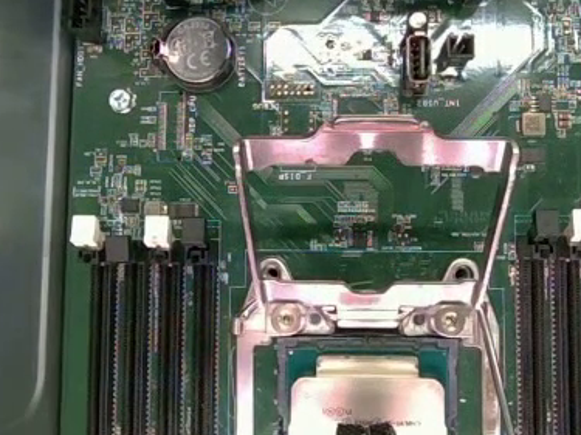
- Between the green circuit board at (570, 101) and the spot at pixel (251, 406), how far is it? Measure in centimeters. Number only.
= 13.0
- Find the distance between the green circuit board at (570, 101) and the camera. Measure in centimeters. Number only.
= 17.6
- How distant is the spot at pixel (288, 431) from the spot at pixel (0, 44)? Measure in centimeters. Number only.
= 12.8
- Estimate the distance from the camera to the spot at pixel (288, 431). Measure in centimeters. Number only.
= 17.3
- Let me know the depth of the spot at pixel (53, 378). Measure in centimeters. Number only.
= 18.6
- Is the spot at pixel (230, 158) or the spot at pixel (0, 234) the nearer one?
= spot at pixel (0, 234)
